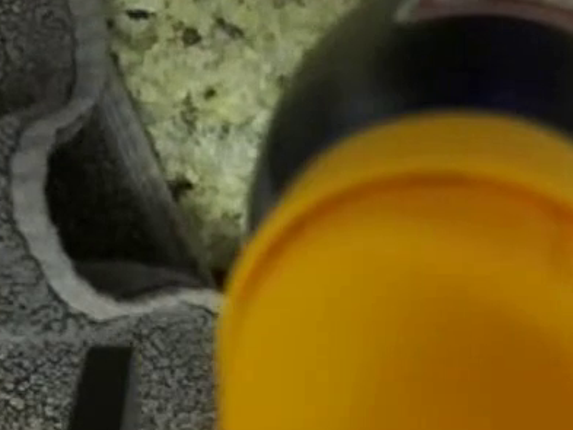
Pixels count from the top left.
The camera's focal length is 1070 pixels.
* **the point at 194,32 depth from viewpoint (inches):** 11
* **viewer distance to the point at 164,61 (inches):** 11
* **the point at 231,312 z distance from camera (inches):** 3
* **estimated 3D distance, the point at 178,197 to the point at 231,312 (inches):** 8
